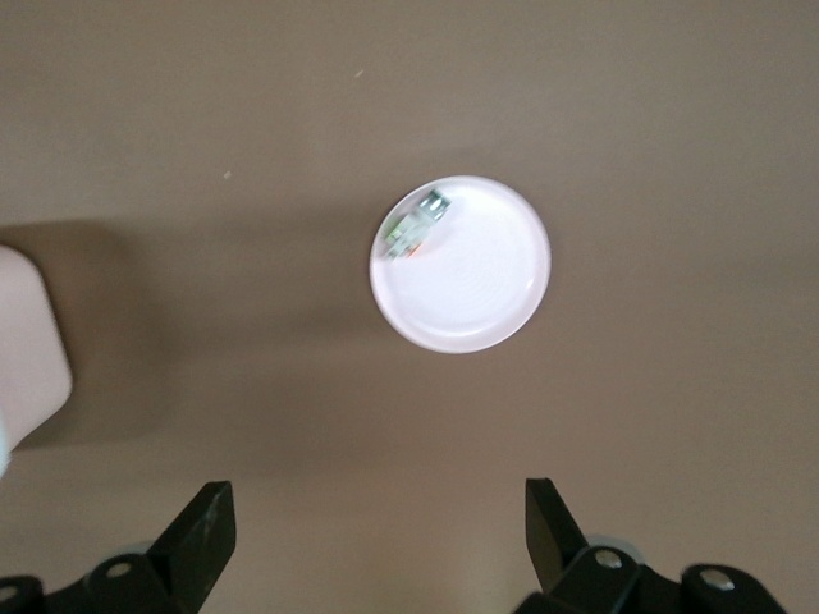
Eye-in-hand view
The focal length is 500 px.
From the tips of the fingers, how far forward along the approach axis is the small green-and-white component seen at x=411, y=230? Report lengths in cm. 33.8
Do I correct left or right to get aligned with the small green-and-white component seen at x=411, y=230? right
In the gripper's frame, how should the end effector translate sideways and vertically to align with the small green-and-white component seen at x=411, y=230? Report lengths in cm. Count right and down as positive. (1.3, -9.8)
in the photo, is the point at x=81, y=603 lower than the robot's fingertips yes
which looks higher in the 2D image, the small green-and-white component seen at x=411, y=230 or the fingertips the small green-and-white component seen at x=411, y=230
